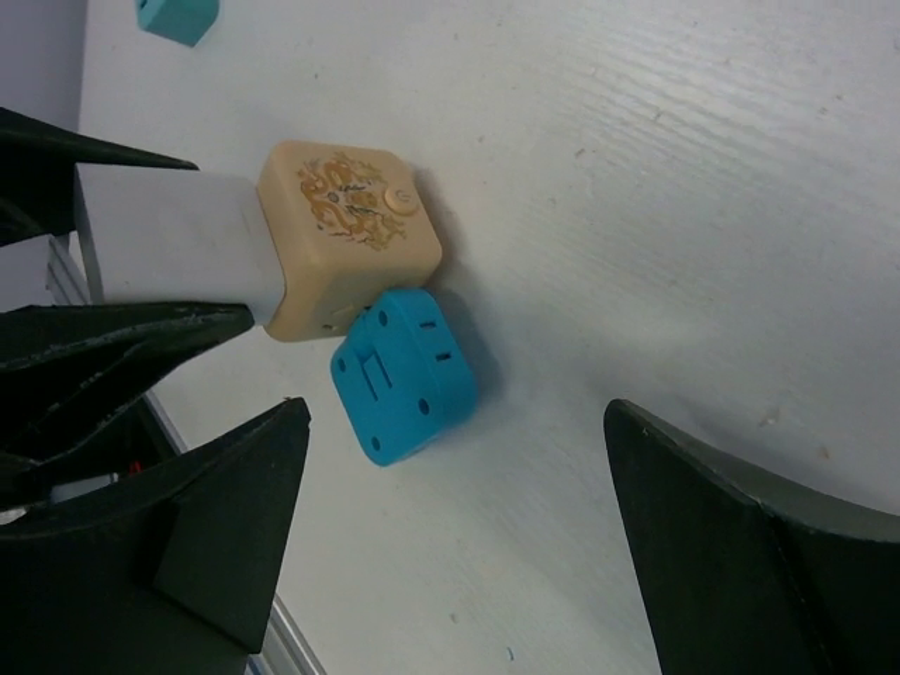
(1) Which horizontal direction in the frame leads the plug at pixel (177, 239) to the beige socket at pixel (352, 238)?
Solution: right
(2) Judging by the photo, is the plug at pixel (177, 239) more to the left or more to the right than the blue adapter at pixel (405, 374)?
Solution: left
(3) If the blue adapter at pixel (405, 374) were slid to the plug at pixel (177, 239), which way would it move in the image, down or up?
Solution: up
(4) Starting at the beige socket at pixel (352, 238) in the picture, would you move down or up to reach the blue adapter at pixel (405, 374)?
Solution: down
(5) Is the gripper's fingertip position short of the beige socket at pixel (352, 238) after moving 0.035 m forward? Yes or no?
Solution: Yes
